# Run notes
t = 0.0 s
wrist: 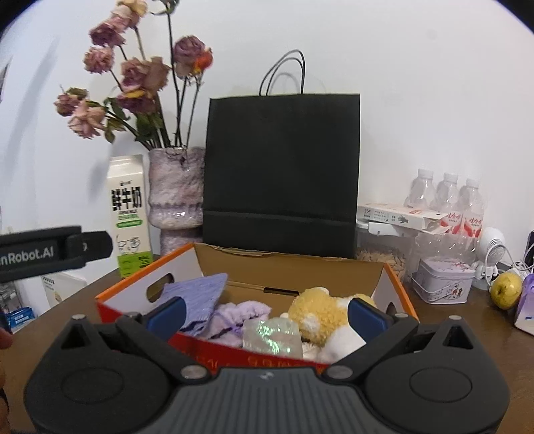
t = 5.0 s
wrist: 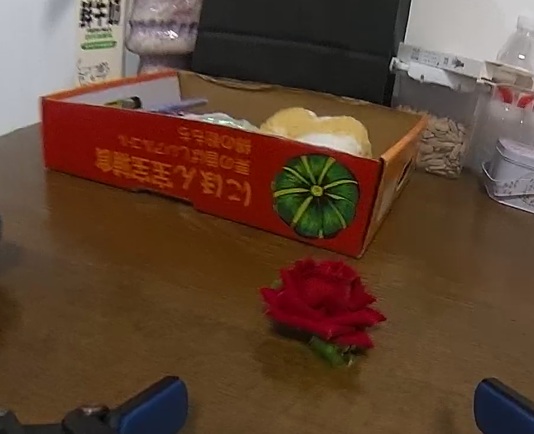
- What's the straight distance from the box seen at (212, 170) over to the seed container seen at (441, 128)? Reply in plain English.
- About 295 mm, straight-line.
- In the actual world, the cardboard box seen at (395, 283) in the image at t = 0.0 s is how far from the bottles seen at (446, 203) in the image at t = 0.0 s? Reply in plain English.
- 263 mm
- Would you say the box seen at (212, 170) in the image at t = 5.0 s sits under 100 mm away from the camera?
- no
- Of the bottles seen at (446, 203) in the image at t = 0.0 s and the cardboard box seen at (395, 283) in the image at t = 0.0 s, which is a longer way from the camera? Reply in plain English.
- The bottles are farther.
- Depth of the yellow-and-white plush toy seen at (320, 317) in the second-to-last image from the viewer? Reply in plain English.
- 245 mm or so.
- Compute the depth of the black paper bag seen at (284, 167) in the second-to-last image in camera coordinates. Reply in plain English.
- Approximately 372 mm.
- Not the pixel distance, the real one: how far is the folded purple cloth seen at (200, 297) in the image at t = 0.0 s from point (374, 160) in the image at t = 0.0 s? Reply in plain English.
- Roughly 401 mm in a straight line.
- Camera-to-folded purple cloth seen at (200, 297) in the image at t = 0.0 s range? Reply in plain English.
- Maybe 283 mm.
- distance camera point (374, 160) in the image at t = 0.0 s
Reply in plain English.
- That's 442 mm.
